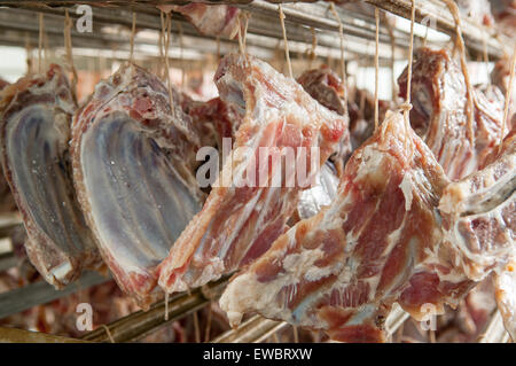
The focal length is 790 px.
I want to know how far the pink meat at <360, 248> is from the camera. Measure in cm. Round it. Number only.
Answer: 104
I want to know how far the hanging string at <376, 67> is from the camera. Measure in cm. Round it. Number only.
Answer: 100
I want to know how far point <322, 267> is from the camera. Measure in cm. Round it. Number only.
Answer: 103
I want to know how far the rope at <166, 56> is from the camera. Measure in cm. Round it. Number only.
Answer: 110
